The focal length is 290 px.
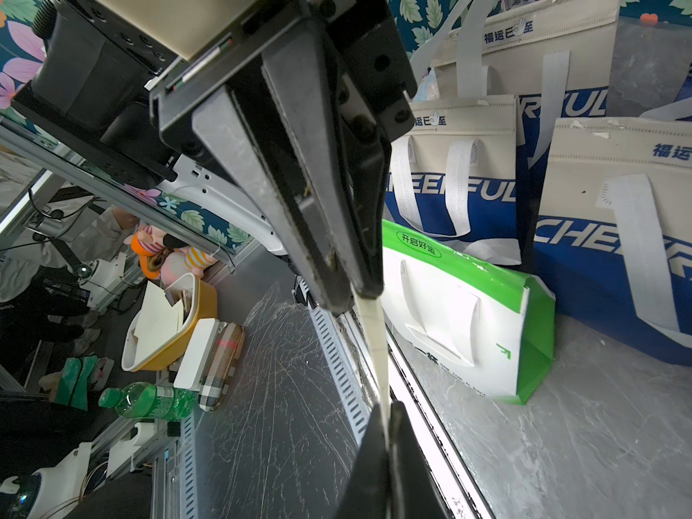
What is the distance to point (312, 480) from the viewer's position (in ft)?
1.573

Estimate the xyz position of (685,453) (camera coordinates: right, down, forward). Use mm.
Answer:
(350, 188, 262)

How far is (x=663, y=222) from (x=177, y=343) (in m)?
0.890

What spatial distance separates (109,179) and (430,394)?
729 millimetres

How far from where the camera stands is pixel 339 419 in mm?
495

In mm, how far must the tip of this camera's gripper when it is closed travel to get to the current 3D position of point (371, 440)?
19

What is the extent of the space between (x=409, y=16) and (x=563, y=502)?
0.871 metres

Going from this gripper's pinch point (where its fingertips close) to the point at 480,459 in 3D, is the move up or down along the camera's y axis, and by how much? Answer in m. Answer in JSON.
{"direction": "down", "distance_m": 0.194}

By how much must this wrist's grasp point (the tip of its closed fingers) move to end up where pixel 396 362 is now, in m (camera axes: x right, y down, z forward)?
(0.075, 0.111, 0.385)

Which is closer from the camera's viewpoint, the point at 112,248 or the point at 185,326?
the point at 185,326

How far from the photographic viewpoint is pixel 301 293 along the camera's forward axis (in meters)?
0.668

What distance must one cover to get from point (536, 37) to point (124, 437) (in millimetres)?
1083

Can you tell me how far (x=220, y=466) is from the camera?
23.55 inches

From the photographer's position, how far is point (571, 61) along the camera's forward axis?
10.98 inches

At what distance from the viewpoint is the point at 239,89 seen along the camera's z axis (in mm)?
108

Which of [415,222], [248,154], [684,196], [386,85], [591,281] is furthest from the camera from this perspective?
[415,222]

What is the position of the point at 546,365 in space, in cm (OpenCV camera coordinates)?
(23.4, 11.5, 31.5)

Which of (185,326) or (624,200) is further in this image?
(185,326)

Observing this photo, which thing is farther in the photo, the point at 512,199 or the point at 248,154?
the point at 512,199

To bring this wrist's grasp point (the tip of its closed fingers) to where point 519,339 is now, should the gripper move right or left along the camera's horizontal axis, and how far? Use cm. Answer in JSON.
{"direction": "right", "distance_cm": 12.4}

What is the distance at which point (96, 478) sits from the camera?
30.59 inches

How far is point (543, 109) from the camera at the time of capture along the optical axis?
0.313 metres

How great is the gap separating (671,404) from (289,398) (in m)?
0.551

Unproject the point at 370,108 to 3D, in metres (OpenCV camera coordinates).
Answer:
(0.012, -0.064, 0.130)

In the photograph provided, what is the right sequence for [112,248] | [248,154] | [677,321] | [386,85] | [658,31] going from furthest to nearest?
[112,248] → [658,31] → [677,321] → [386,85] → [248,154]

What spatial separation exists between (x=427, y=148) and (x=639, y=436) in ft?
1.258

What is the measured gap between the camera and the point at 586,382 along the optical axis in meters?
0.331
